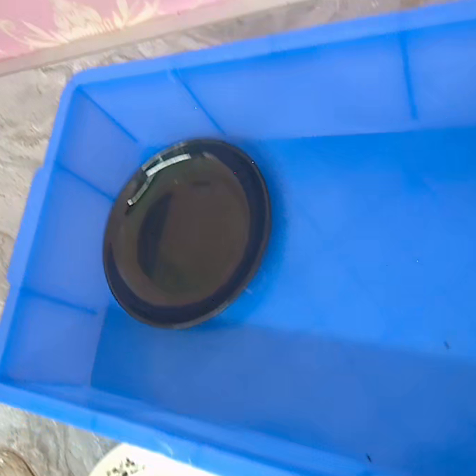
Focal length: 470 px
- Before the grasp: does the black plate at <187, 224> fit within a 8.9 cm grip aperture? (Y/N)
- N
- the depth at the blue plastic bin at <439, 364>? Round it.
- 28 cm
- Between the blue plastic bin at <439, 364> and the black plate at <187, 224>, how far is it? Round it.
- 21 cm
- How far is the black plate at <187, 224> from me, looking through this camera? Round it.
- 39 cm
